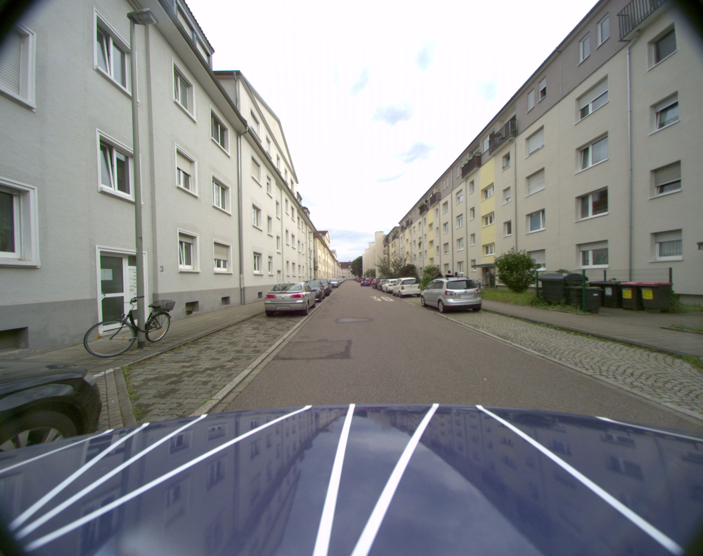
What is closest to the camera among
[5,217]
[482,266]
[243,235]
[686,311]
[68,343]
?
[5,217]

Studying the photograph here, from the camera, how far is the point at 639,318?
8.48 metres

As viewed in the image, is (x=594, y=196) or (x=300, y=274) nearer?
(x=594, y=196)

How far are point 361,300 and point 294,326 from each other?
9443mm

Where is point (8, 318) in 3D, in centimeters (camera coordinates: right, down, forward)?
(-622, 68, 445)

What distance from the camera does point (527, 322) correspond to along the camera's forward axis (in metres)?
8.52

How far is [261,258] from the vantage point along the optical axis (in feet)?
56.6

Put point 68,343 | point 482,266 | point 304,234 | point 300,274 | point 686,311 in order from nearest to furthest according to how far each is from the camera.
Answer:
point 68,343 → point 686,311 → point 482,266 → point 300,274 → point 304,234

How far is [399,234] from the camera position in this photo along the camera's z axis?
69676mm

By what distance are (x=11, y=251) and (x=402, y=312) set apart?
11.8 meters

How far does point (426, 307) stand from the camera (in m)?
13.5

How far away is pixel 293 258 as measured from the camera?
27.0 metres

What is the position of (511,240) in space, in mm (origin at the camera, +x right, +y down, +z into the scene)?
(12753, -3192, 19848)

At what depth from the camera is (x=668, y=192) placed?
429 inches

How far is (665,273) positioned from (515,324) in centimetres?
748

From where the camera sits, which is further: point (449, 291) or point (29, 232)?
point (449, 291)

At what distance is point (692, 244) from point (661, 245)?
1.36 metres

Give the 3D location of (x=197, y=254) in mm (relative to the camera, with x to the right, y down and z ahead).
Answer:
(-6402, -1090, 10164)

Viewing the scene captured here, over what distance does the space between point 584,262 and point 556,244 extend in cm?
196

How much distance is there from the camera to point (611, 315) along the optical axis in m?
9.14

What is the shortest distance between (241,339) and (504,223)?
72.1 feet

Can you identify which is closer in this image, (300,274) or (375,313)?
(375,313)

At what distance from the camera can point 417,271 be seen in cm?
4718
